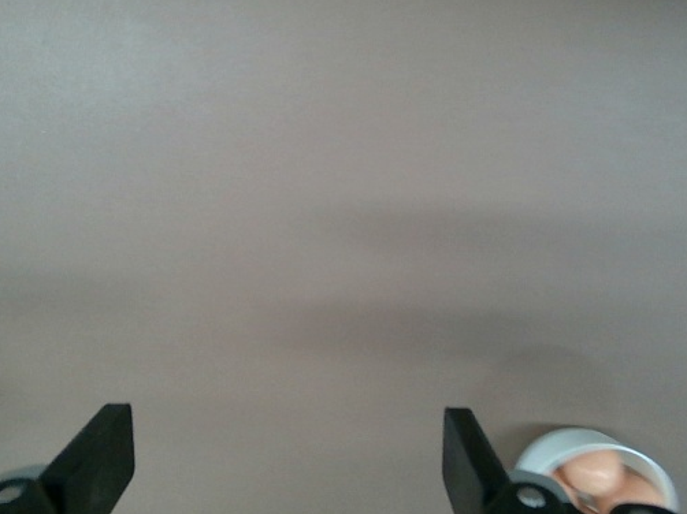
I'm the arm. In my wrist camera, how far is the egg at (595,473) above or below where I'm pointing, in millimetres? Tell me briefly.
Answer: Roughly 154 millimetres down.
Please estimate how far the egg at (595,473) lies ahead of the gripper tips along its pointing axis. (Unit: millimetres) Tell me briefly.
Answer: The egg at (595,473): 215 millimetres.
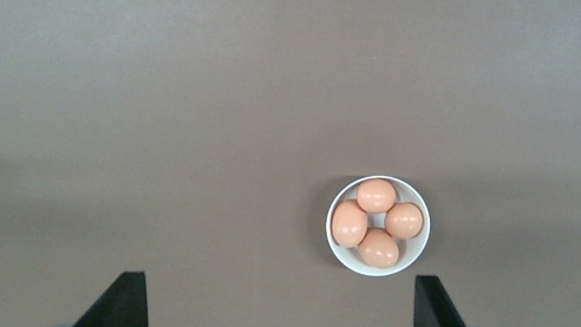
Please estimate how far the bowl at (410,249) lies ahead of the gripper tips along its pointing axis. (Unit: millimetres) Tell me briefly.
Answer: The bowl at (410,249): 352 millimetres.
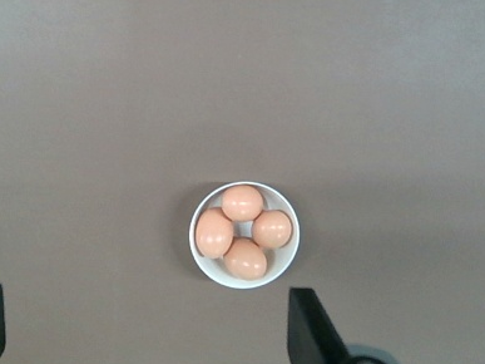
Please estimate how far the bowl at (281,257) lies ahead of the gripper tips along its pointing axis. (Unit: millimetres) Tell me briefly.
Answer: The bowl at (281,257): 352 millimetres.
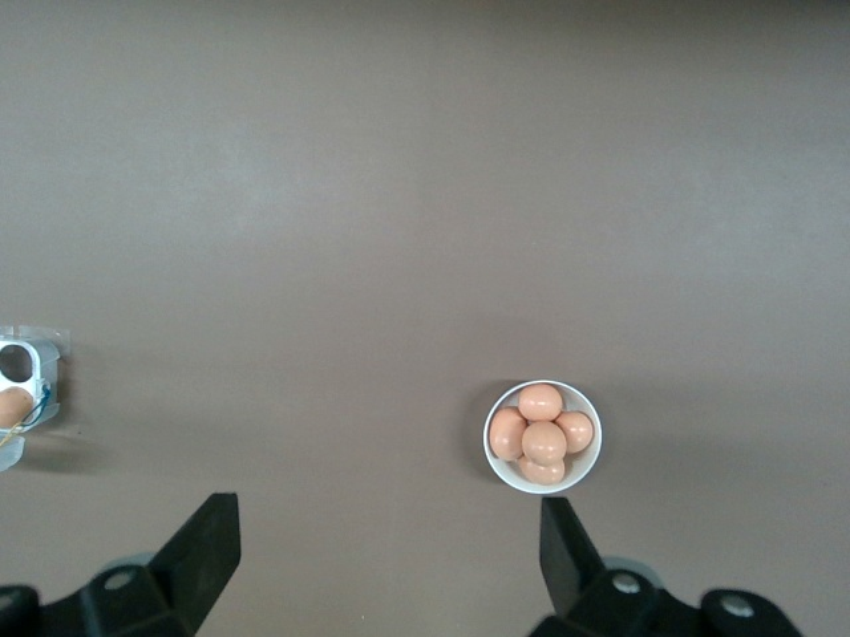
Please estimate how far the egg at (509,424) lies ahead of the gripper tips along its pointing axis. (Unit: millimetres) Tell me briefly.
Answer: The egg at (509,424): 344 millimetres.
